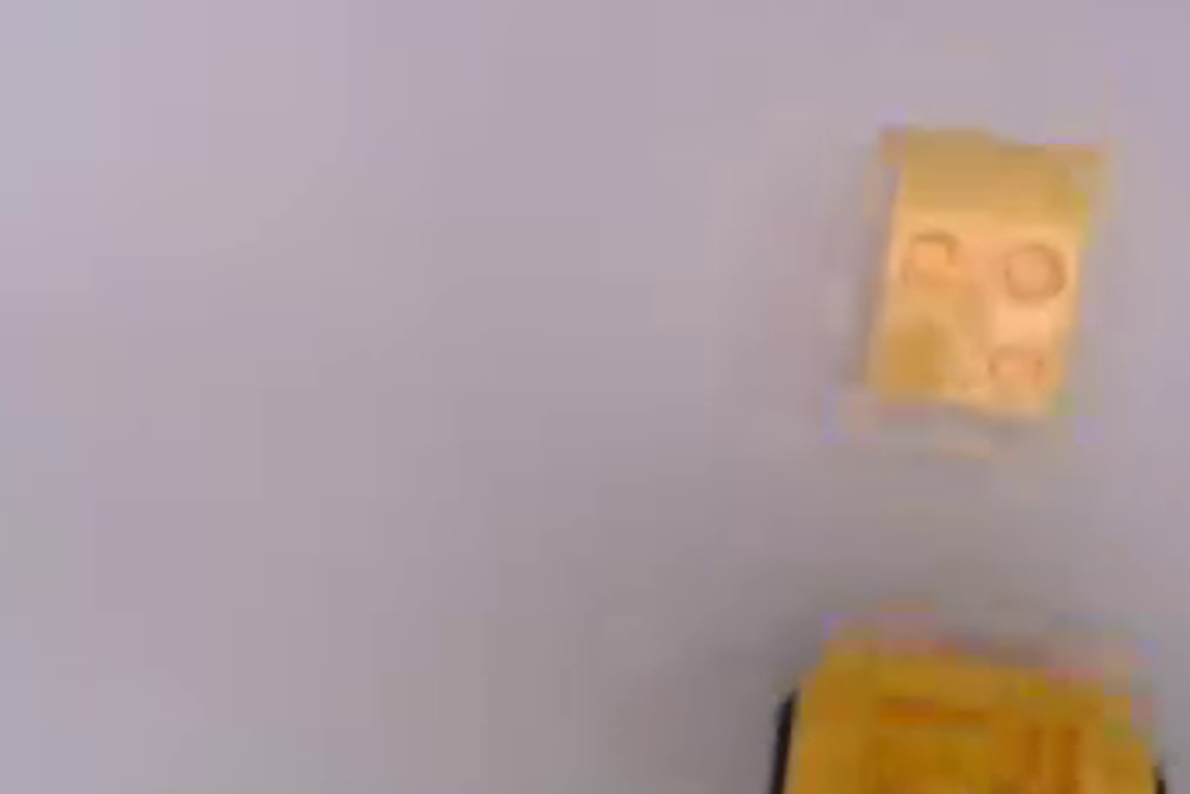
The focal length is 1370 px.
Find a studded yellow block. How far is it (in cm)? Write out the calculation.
Pixel: (974, 306)
Opposite edges: (955, 407), (995, 137)
Size in pixels = √((995 - 955)² + (407 - 137)²) = 273 px
True size ≈ 4.4 cm
Depth = focal length × true size / size in pixels = 1370 × 4.4 / 273 = 22.1 cm
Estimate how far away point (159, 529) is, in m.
0.26
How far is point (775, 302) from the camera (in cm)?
24.3
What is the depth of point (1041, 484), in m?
0.24
